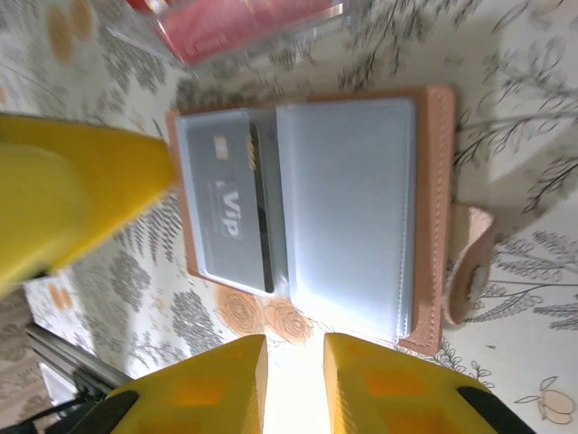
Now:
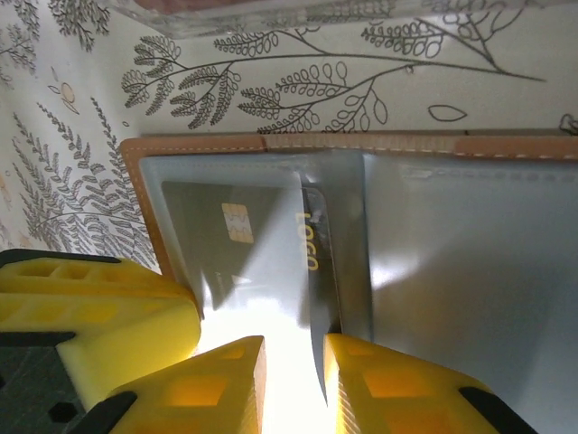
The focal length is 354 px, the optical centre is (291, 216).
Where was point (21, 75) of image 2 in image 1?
[115, 117]
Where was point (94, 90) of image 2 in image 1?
[155, 114]
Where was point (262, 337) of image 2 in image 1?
moved
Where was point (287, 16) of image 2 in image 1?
[241, 56]
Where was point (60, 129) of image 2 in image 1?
hidden
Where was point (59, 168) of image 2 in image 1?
hidden
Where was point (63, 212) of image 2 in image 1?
hidden
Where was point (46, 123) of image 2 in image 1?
hidden
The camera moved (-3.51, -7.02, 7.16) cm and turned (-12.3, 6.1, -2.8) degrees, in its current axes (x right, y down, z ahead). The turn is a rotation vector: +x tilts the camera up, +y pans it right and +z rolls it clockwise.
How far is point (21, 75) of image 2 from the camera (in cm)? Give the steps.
Match in image 1: (115, 117)
Lens distortion: small
With the camera's turn undone = (115, 117) rotated by (12.3, -6.1, 2.8) degrees = (53, 7)
Shift in y = 7 − 75 = -68 px
Pixels from centre = 7 − 216 = -209 px
Depth = (focal length × move down − pixels from centre × move ahead) / shift = (354 × (-7.02) − (-209) × 7.16) / (-68) = (-2485.08 − (-1496.44)) / (-68) = -988.64 / (-68) = 14.5 cm
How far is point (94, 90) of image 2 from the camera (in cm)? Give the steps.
Match in image 1: (155, 114)
Lens distortion: small
With the camera's turn undone = (155, 114) rotated by (12.3, -6.1, 2.8) degrees = (102, 8)
Shift in y = 8 − 90 = -82 px
Pixels from centre = 8 − 216 = -208 px
Depth = (focal length × move down − pixels from centre × move ahead) / shift = (354 × (-7.02) − (-208) × 7.16) / (-82) = (-2485.08 − (-1489.28)) / (-82) = -995.8 / (-82) = 12.1 cm
